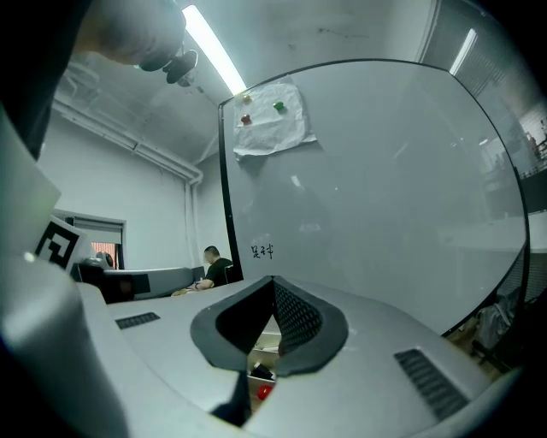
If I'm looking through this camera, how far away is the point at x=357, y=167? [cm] Estimated at 21.4 centimetres.
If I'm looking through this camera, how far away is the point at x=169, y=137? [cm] Estimated at 180.0 centimetres.
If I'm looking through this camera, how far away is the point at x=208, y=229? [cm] Estimated at 223.0 centimetres.
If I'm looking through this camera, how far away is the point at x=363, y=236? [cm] Estimated at 20.0 centimetres.
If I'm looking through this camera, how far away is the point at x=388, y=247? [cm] Estimated at 18.4 centimetres.
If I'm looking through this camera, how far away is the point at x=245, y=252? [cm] Estimated at 26.4 centimetres.
